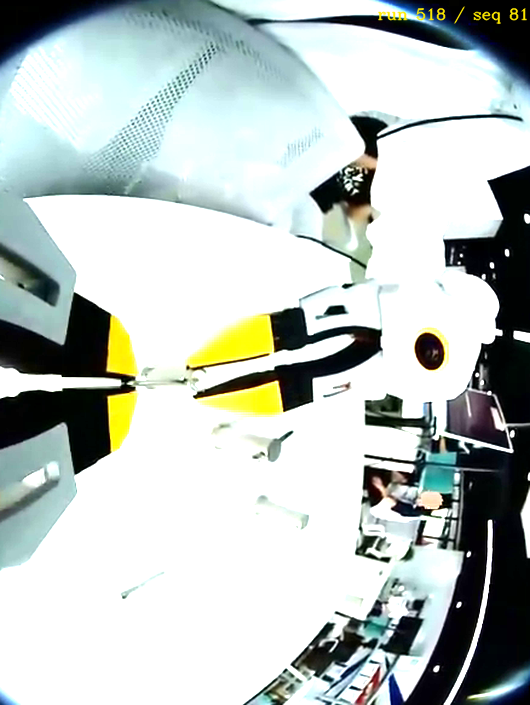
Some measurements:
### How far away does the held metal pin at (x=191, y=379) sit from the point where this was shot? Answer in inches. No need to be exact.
5 inches.

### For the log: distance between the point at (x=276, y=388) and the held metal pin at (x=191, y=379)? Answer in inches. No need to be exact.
2 inches.

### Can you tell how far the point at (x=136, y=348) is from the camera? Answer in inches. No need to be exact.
7 inches.

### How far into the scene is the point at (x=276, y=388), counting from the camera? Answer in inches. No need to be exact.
6 inches.

